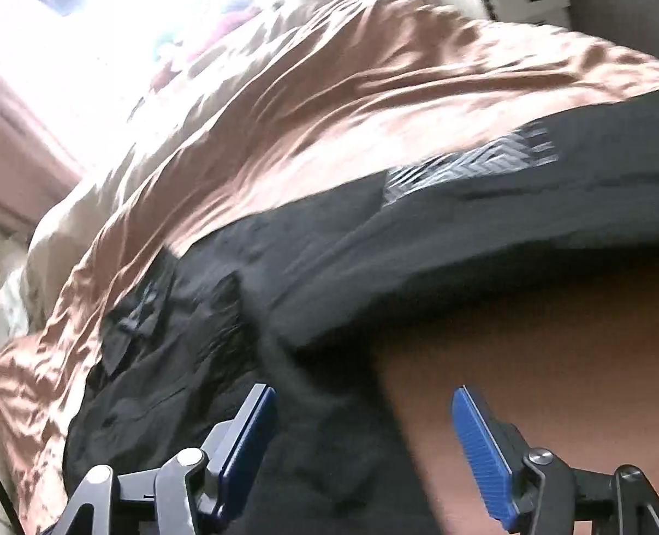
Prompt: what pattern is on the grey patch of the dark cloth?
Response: zigzag lines

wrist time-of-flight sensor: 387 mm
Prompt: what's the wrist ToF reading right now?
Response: The wrist time-of-flight sensor reads 387 mm.

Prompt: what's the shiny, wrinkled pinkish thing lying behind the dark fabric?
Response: satiny bedding

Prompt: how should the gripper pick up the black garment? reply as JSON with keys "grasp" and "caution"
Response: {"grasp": "pinch a raised fold of the fabric between the fingers and lift slowly", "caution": "avoid catching the bedding underneath"}

Prompt: What's the 3D distance the pink sheet near (585, 398) to pixel (362, 498) in inches?
Response: 4.9

